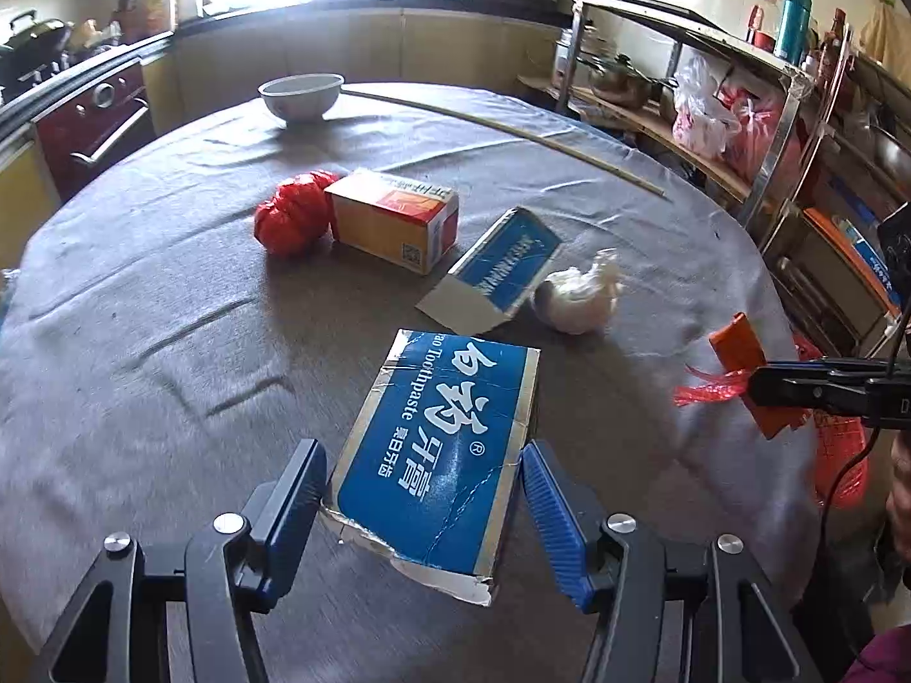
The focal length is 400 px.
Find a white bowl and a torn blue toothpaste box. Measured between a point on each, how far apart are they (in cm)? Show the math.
White bowl: at (300, 96), depth ≈ 41.2 cm
Torn blue toothpaste box: at (441, 438), depth ≈ 12.2 cm
Difference in the image plane ≈ 37.7 cm
Depth difference = 41.2 − 12.2 = 29.0 cm
Distance = √(difference in the image plane² + depth difference²) = √(37.7² + 29.0²) = 47.6 cm
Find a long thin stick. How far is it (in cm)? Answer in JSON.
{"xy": [518, 133], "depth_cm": 47.2}
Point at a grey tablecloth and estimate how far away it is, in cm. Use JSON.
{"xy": [164, 302], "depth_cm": 24.1}
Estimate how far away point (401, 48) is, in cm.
119.0
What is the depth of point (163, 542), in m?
0.143
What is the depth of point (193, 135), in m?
0.460
